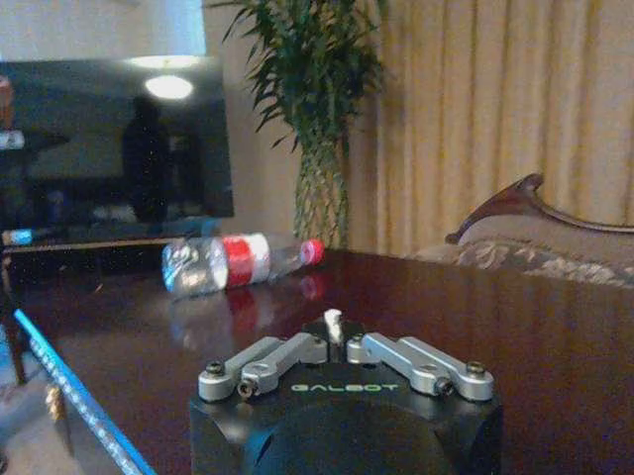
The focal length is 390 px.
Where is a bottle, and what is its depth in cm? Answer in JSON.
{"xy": [199, 264], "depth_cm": 44.9}
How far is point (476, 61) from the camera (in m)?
2.059
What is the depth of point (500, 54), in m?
1.974
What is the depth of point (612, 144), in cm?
171.3
